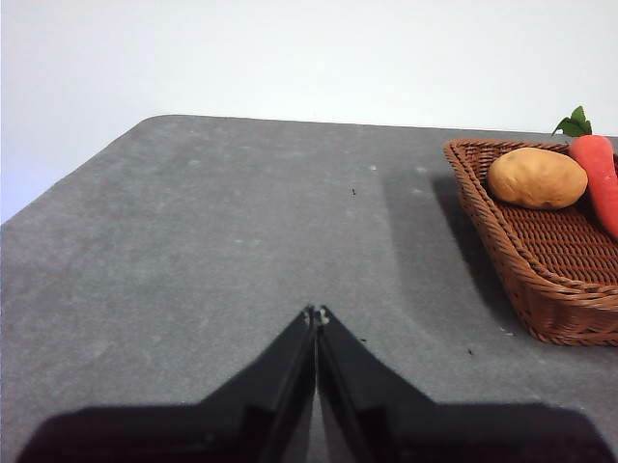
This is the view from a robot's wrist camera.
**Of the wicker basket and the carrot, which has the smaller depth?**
The wicker basket.

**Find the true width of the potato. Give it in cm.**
Approximately 6.0 cm.

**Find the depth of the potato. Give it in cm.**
Approximately 44.0 cm.

